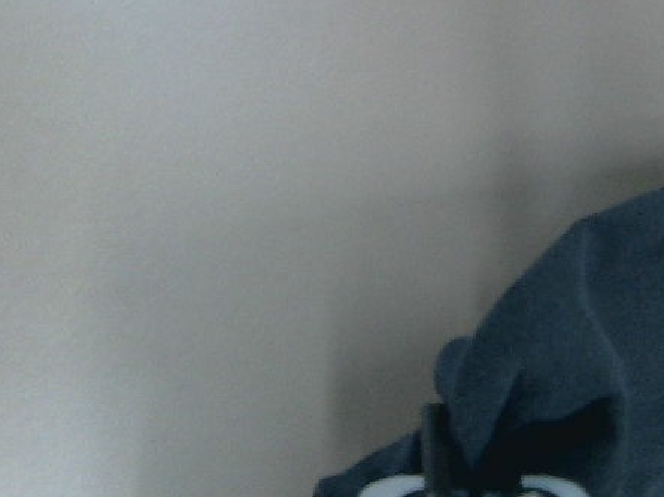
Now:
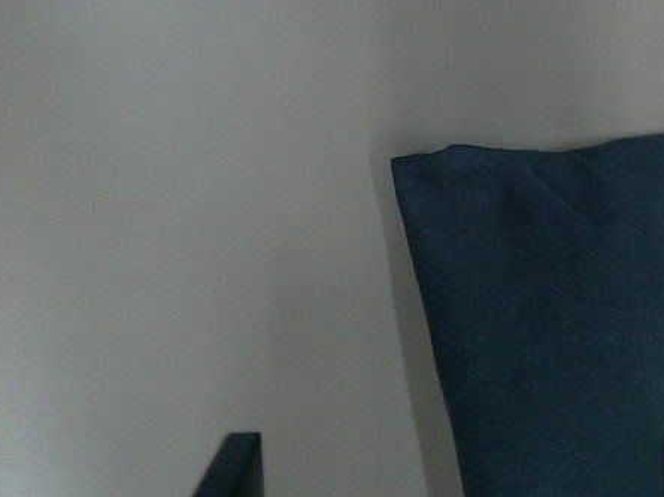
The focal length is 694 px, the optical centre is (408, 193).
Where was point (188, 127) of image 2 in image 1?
out of view
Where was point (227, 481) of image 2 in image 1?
on the gripper
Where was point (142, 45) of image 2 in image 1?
out of view
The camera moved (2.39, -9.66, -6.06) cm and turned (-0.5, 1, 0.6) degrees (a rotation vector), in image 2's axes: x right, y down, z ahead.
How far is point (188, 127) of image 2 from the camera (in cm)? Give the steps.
In image 1: out of view, so can't triangulate
Depth by eye ≈ 26.2 cm
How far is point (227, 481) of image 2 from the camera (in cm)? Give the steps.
In image 1: it moves with the camera, so can't triangulate
Depth by eye ≈ 11.7 cm
